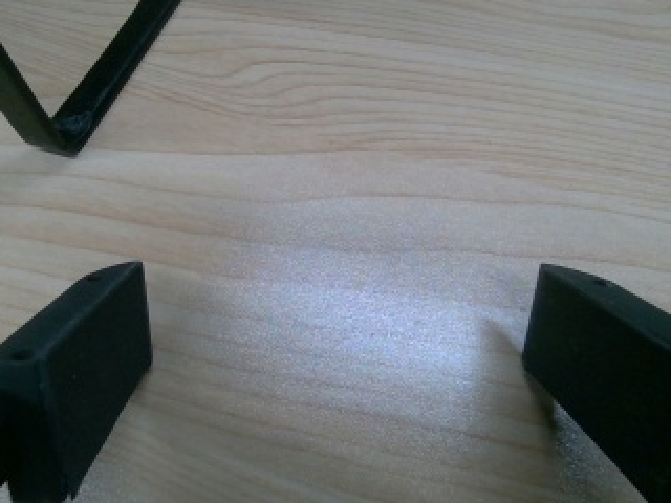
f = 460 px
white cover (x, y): can't see any white cover
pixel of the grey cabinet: can't see any grey cabinet
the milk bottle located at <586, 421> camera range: no milk bottle in this image
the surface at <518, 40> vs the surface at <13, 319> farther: the surface at <518, 40>
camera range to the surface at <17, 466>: 6.1 cm
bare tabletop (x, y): <397, 166>
